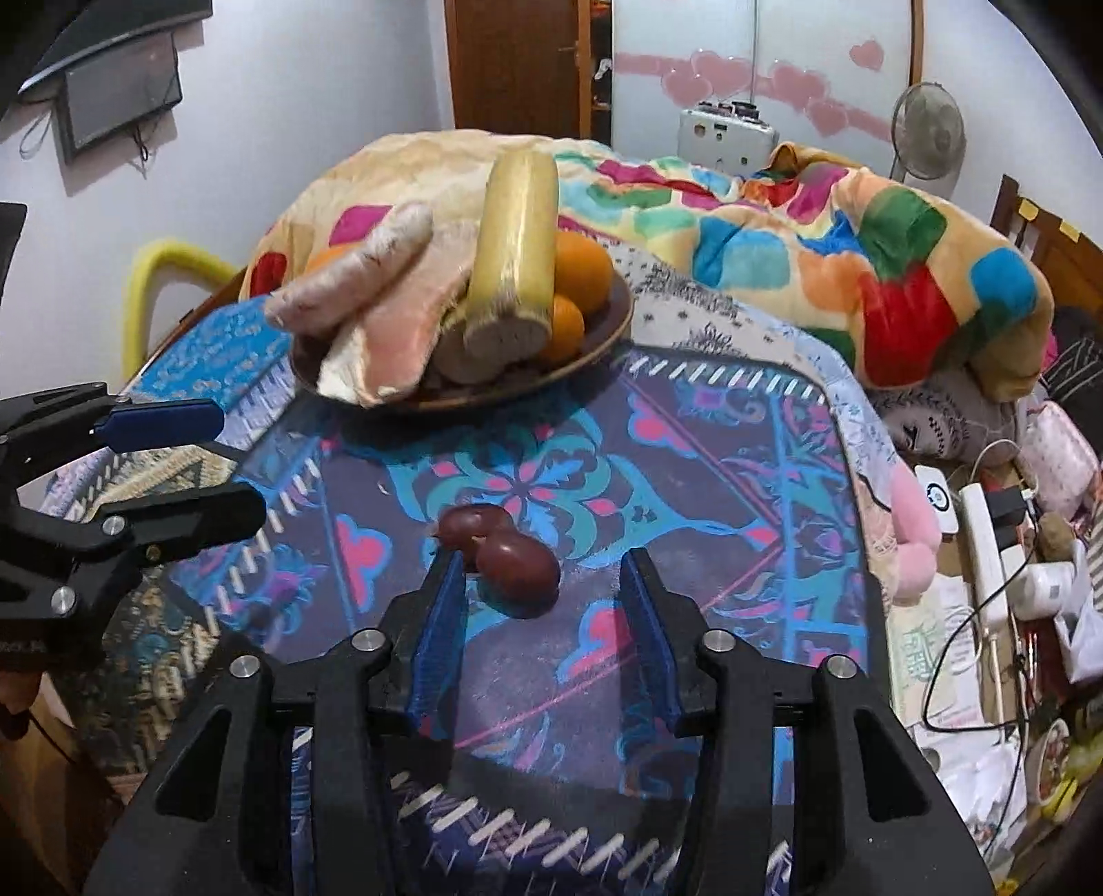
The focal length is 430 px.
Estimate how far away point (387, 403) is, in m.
0.15
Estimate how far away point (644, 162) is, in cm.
80.3
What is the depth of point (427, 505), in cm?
15.4
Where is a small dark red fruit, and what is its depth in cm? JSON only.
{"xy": [518, 564], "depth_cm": 12.1}
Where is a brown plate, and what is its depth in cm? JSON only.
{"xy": [611, 322], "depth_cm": 20.1}
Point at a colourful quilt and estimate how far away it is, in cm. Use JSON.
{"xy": [810, 262], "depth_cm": 38.5}
